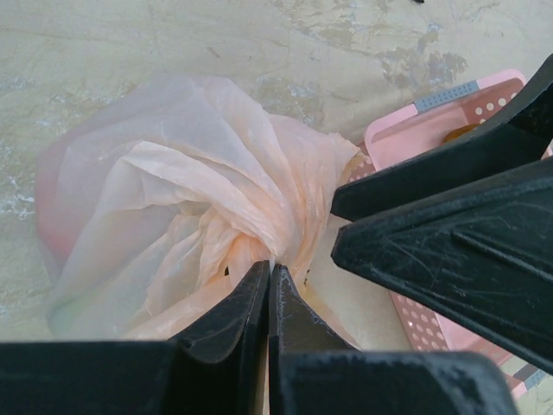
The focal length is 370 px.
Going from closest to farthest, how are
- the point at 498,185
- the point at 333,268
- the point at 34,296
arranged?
the point at 498,185 < the point at 34,296 < the point at 333,268

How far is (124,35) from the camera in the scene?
0.349 m

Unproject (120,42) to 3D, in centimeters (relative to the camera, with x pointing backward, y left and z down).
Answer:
(-34.7, 14.4, -15.2)

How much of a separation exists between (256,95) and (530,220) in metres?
0.318

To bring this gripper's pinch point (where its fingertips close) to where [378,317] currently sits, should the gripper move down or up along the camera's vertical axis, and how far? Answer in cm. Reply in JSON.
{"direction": "down", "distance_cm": 9.5}

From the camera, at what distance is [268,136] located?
0.555 feet

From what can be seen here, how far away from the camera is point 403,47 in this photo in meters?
0.436

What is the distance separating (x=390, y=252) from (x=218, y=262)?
0.273ft

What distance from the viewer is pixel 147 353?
34mm

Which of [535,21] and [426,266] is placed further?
[535,21]

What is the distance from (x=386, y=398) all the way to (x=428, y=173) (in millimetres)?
141

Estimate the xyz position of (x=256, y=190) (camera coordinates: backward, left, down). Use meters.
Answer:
(-0.159, 0.009, -0.007)

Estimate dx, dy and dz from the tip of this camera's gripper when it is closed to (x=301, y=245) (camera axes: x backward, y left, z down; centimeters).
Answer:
(-1.2, -1.3, -0.9)

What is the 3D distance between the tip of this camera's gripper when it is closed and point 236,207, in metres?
0.030

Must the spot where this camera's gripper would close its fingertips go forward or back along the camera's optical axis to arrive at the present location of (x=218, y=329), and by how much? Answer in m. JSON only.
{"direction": "back", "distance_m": 0.066}

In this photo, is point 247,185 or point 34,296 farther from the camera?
point 34,296

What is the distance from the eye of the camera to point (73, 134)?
1.055 ft

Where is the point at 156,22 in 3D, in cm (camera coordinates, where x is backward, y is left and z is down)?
(-35.8, 11.4, -17.7)

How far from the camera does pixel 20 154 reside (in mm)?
318

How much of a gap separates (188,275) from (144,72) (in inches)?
9.99

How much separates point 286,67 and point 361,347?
1.011ft

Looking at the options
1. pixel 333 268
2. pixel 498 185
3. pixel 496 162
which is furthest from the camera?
pixel 333 268

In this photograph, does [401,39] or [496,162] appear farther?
[401,39]

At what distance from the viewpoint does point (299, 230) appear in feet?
0.526

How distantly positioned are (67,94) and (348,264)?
323mm

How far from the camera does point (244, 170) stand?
6.30 inches

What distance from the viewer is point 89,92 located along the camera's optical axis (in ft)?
1.105
